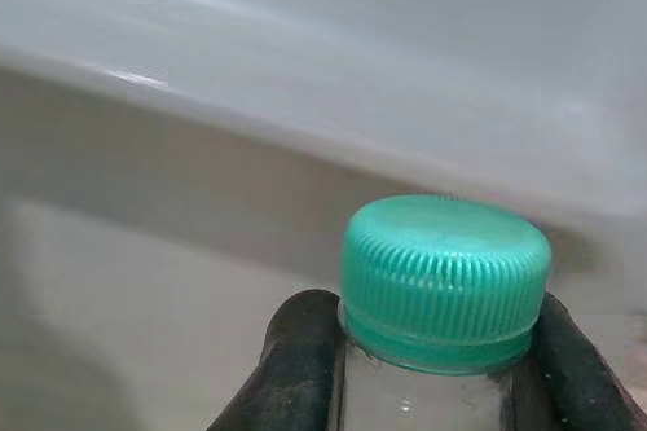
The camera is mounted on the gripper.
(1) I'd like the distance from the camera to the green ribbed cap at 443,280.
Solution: 6.7cm
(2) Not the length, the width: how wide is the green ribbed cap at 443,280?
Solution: 3.0cm
